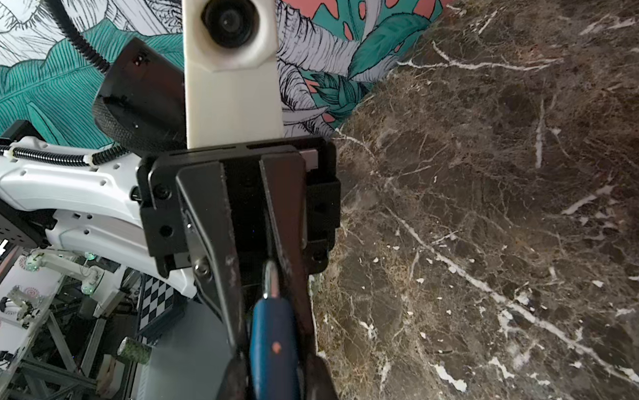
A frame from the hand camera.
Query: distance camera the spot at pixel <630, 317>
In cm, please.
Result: approx. 26.9 centimetres
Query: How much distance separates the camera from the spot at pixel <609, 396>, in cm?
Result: approx. 25.5 centimetres
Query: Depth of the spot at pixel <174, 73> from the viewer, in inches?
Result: approx. 8.3 inches
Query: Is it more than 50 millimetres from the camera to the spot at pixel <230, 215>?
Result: yep
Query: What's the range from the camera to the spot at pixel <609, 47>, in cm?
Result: approx. 37.9 centimetres
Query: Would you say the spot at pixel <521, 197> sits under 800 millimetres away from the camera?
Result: yep
